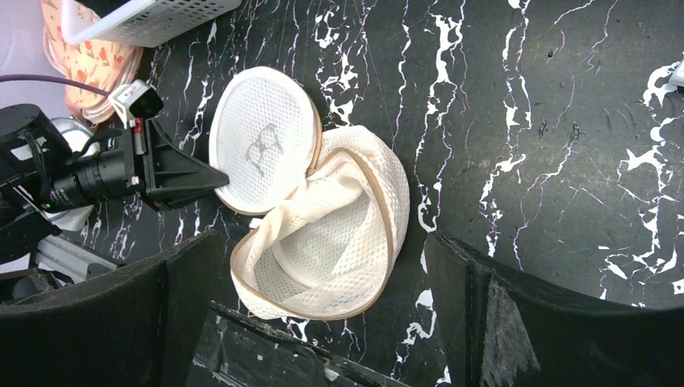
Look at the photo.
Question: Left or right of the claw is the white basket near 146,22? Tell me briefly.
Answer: The white basket near 146,22? left.

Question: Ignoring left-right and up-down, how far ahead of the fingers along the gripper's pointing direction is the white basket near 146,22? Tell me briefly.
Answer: 36.3 cm or so.

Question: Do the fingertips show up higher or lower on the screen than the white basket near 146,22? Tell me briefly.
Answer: The fingertips are lower in the 2D image.

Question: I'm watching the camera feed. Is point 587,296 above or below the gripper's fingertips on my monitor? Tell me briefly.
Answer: Point 587,296 appears below the gripper's fingertips in the camera image.

